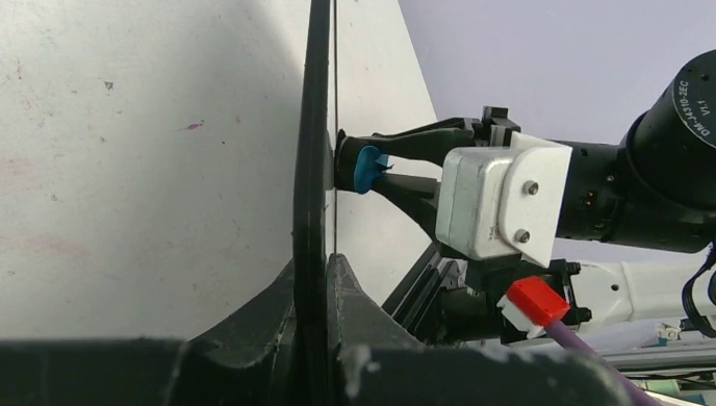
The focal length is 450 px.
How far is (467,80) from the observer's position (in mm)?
732

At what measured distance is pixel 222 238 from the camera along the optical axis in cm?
27.0

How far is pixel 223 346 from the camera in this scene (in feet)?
0.237

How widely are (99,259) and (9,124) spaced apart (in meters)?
0.068

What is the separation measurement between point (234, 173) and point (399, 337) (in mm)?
236

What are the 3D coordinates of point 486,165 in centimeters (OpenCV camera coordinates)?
(4.7, -1.4, 16.7)

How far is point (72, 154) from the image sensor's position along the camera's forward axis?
0.660ft

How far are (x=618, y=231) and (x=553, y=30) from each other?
521 mm

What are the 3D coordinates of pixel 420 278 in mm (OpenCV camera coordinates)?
(72, 86, 518)

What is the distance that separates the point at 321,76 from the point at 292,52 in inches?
11.90

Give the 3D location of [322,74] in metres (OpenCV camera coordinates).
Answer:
(-0.009, -0.033, 0.116)

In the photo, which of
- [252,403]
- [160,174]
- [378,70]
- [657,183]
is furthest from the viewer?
[378,70]

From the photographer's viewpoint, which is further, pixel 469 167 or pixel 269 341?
pixel 469 167

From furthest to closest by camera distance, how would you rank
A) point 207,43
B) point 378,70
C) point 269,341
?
point 378,70
point 207,43
point 269,341

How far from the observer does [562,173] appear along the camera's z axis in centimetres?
18.3

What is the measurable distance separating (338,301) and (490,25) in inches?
27.55

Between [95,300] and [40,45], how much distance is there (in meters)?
0.120

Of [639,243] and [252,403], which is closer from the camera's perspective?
[252,403]

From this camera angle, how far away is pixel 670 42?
0.619 meters

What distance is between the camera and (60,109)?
201mm

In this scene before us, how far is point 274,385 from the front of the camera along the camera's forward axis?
0.195 feet

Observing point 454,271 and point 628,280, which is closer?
point 628,280

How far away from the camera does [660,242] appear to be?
0.246m
